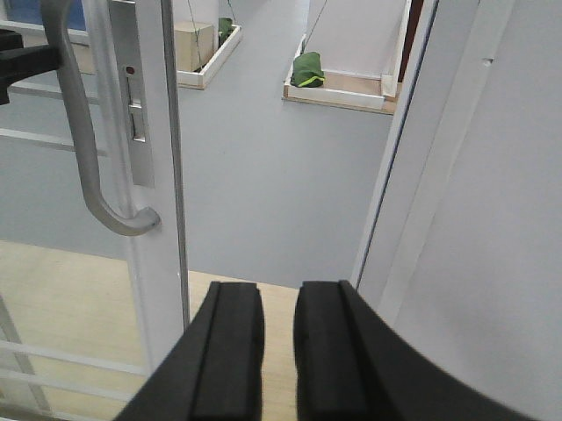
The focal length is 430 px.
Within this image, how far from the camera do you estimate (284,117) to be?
2482 millimetres

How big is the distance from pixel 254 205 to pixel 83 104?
1.392 m

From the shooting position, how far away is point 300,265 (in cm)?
155.5

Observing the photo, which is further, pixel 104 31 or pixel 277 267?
pixel 277 267

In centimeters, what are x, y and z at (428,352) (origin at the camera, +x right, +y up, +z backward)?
(19.7, -21.1, -59.3)

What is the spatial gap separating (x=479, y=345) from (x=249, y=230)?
1199 millimetres

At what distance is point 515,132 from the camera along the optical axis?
40.4 cm

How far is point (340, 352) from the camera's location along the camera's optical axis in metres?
0.086

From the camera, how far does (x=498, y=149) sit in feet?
1.399

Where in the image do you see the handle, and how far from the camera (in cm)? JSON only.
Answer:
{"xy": [83, 149], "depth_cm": 44.2}

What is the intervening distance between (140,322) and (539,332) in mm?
537

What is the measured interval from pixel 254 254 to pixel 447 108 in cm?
121.1

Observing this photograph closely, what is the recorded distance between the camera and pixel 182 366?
0.080 metres

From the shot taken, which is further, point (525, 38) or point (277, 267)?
point (277, 267)

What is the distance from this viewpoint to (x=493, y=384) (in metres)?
0.559

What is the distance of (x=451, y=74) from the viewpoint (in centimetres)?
41.0

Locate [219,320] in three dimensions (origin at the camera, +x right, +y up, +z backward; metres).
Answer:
(-0.014, -0.027, -0.095)

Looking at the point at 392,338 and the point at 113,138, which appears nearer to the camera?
the point at 392,338
